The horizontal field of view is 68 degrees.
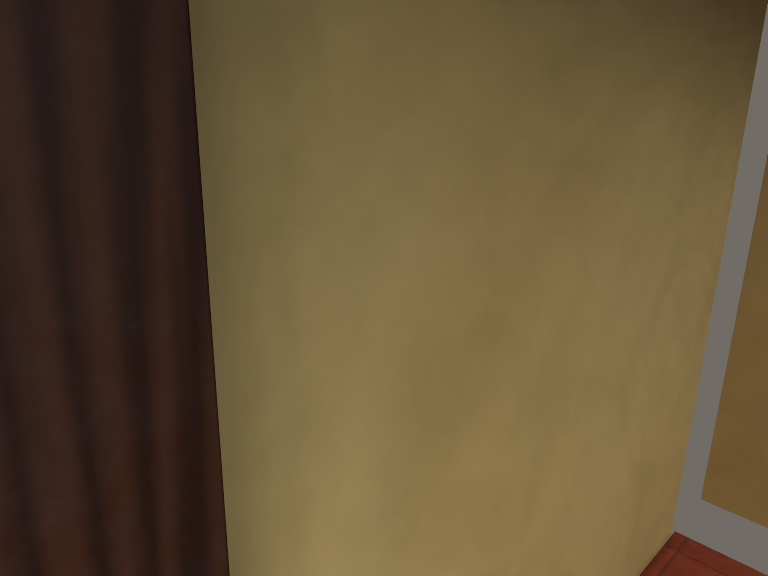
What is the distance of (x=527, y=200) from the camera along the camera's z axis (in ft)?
3.94

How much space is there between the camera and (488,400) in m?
1.26

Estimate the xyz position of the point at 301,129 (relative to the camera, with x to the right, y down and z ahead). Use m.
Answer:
(-0.112, -0.216, 0.774)

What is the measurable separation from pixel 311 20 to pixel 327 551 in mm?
847

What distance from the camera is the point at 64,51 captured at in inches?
15.74

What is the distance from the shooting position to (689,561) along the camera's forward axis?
248.6cm

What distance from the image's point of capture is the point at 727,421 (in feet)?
9.02

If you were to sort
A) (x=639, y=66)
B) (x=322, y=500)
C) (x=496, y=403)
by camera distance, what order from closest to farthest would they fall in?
(x=322, y=500)
(x=496, y=403)
(x=639, y=66)

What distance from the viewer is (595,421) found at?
1.72 metres

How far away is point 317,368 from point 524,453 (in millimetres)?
773

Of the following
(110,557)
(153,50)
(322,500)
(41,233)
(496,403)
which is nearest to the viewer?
(41,233)

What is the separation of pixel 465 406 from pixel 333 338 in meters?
0.43

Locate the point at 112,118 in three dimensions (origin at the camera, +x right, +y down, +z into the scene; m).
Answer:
(-0.206, -0.128, 0.431)

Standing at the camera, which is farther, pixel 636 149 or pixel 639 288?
pixel 639 288

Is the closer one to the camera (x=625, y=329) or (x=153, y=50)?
(x=153, y=50)

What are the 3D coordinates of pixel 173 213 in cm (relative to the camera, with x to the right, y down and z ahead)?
(-17.7, -6.3, 47.9)

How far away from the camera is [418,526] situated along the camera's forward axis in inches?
46.09

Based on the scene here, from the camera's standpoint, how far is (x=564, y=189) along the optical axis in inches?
51.20

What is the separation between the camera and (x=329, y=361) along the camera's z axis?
2.952 feet

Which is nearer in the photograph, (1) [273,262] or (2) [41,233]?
(2) [41,233]

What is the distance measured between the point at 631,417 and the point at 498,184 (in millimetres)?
1206

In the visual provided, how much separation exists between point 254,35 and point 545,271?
2.827 ft

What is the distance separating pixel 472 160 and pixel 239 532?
73.5 cm
